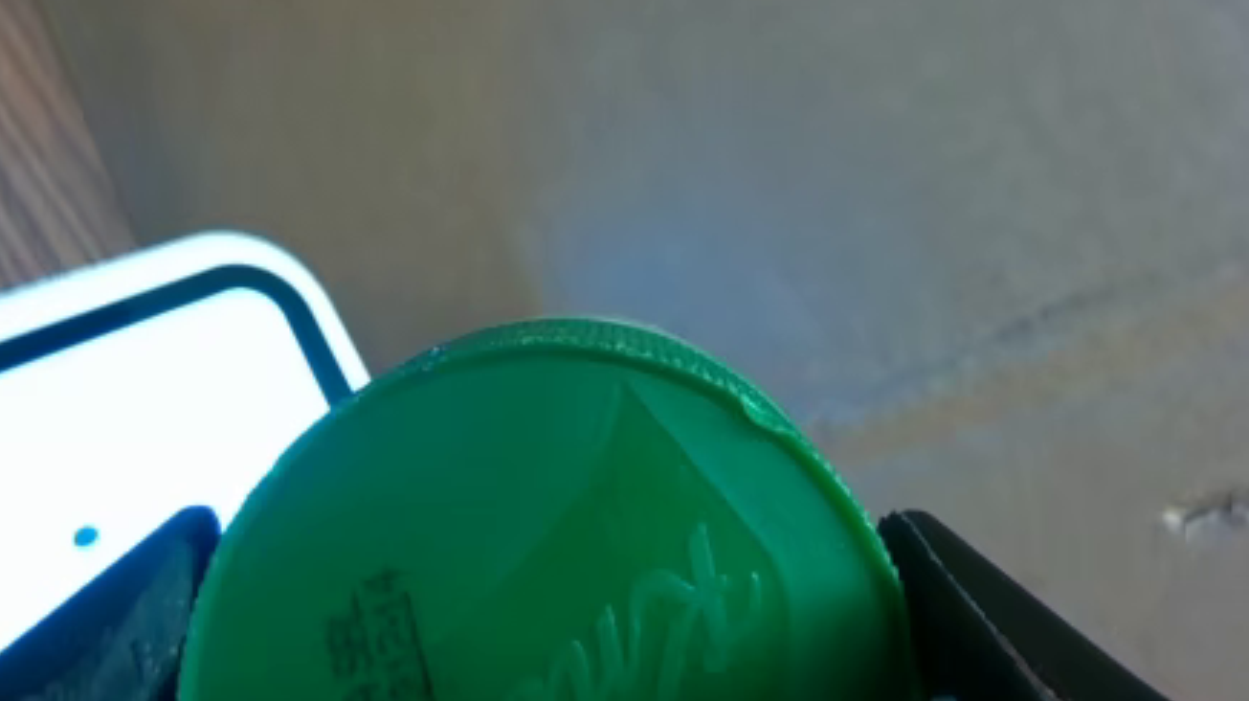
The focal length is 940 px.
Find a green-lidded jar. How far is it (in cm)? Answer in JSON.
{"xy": [552, 553], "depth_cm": 7.1}
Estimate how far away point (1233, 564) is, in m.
0.17
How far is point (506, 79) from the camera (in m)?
0.24
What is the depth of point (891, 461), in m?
0.20
